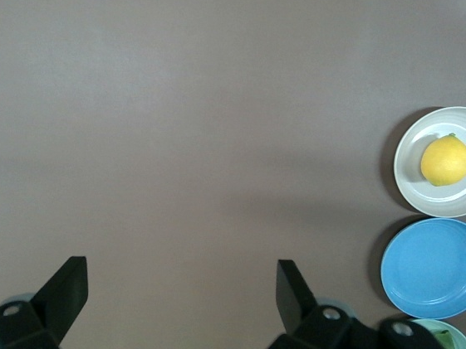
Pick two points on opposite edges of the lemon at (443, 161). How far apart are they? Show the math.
Actual span: about 8.0 cm
Edge pixels: (443, 137), (443, 185)
Span in pixels = 185 - 137 = 48 px
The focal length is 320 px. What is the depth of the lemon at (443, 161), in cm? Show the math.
Depth = focal length * actual span / span in pixels = 320 * 8.0 / 48 = 53.3 cm
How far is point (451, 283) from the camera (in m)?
0.601
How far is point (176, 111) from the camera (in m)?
0.582
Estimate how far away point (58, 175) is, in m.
0.603
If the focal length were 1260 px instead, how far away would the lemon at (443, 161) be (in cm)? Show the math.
Depth = focal length * actual span / span in pixels = 1260 * 8.0 / 48 = 210.0 cm
